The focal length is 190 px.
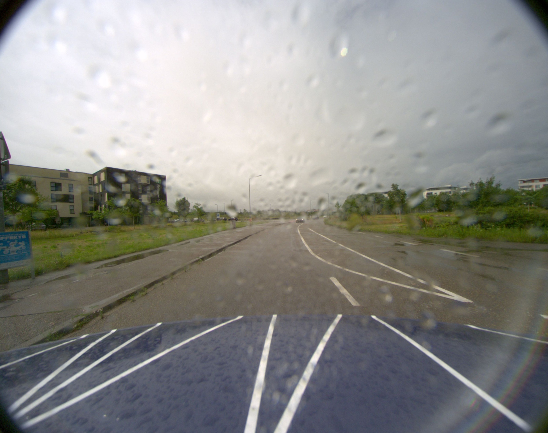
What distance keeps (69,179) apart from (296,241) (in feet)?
242

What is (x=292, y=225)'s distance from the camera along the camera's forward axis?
115 ft

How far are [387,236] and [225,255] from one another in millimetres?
14149

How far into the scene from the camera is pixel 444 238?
13.0 metres

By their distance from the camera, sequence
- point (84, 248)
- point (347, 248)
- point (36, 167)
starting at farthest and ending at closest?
point (36, 167) → point (84, 248) → point (347, 248)

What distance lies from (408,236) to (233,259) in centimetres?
1377

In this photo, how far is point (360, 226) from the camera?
932 inches

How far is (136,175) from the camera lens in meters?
57.8

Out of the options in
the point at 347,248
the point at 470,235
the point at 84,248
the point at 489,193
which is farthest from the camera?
the point at 489,193

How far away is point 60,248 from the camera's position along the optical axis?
37.8 feet

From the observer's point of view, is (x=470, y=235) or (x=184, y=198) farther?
(x=184, y=198)

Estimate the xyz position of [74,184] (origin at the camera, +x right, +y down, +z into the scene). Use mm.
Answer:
(-56196, -9648, 53984)

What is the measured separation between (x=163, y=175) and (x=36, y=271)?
68.5m

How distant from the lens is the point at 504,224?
12089 millimetres

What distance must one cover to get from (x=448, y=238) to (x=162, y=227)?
35661mm

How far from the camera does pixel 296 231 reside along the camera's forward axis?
70.7 feet

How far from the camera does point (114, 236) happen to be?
1929 cm

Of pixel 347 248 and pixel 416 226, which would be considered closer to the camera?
pixel 347 248

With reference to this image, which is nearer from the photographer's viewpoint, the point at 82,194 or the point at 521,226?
the point at 521,226

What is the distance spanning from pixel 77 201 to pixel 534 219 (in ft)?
273

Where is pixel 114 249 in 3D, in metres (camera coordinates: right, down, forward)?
(-8.64, 1.67, 10.34)

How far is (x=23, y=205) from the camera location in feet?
51.5

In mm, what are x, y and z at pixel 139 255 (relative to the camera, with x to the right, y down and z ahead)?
(-6258, 1676, 8849)
